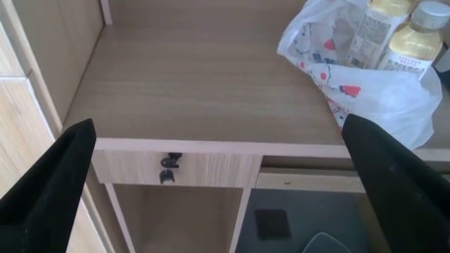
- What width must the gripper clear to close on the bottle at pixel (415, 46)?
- Maybe 6.0 cm.
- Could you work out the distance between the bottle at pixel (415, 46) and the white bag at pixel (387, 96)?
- ~7.5 cm
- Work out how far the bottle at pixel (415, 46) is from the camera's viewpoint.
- The bottle at pixel (415, 46) sits about 41.7 cm away.
